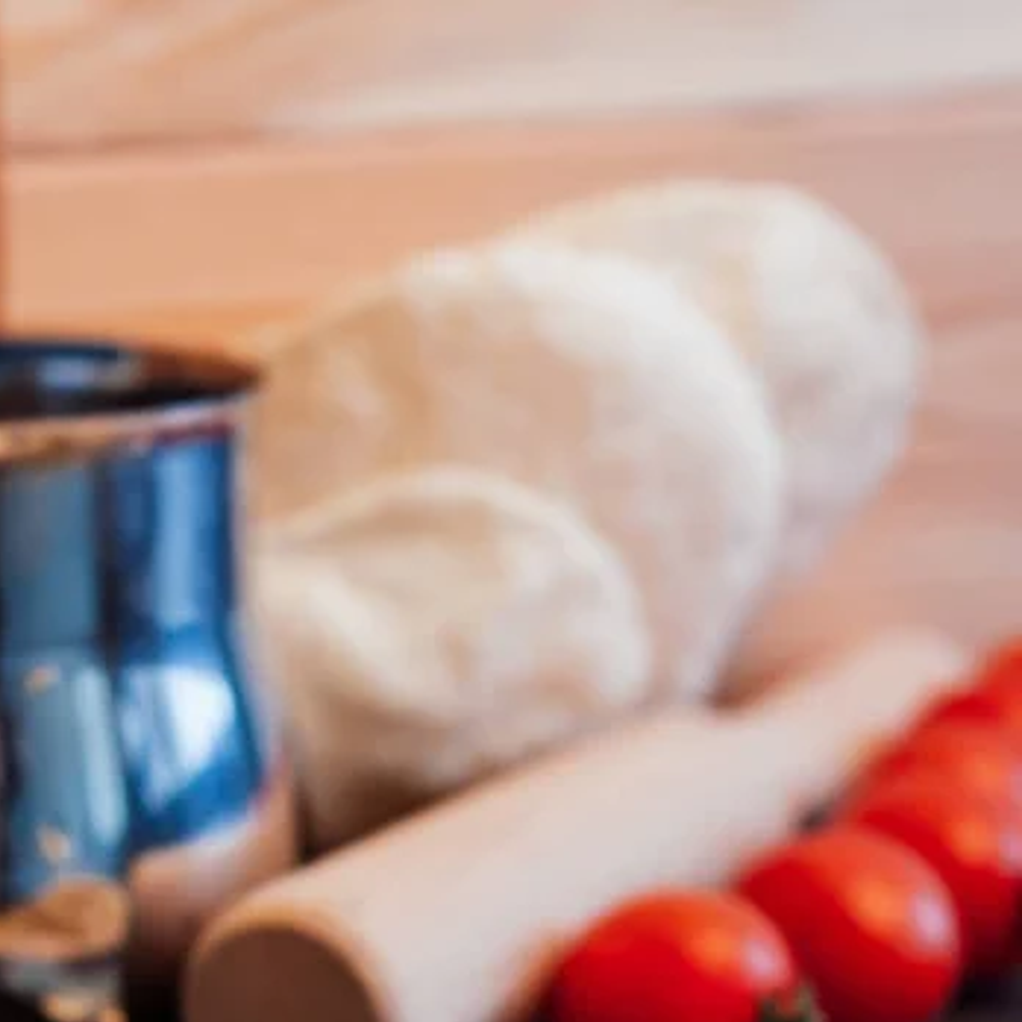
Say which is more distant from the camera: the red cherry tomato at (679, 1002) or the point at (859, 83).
point at (859, 83)
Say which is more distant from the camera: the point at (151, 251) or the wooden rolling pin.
point at (151, 251)
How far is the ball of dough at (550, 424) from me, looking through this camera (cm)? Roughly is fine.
78
